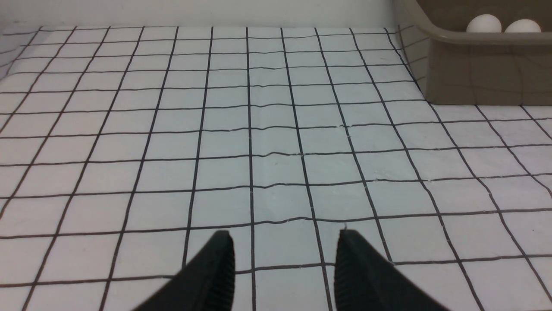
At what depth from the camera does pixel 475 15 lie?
520 mm

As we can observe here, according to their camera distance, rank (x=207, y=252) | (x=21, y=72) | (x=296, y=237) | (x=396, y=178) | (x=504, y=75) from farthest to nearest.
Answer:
(x=21, y=72), (x=504, y=75), (x=396, y=178), (x=296, y=237), (x=207, y=252)

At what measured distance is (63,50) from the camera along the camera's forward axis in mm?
498

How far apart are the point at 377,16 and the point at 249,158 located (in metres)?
0.324

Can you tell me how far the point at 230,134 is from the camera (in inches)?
14.83

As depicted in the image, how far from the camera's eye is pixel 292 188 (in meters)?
0.322

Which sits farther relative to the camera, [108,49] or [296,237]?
[108,49]

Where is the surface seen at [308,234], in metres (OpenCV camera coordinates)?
(0.023, 0.054, 0.288)

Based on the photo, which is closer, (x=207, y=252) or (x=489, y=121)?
(x=207, y=252)

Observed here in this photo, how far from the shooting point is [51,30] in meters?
0.542

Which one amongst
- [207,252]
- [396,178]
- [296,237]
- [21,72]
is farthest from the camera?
[21,72]

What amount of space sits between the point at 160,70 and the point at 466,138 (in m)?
0.344

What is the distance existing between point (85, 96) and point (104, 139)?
3.41 inches

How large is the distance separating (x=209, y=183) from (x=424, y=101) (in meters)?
0.249

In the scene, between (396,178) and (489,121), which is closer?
(396,178)

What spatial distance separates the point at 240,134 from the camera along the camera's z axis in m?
0.376

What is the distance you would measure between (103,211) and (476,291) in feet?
0.898

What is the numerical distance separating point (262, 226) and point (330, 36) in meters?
0.337

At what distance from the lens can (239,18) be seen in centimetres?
54.9

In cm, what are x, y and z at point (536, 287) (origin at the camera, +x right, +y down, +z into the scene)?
(17.1, 8.4, 25.8)

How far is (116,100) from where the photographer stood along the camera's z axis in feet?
1.368

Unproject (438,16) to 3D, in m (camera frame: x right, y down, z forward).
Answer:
(0.214, -0.192, 0.520)

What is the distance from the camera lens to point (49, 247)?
278 millimetres
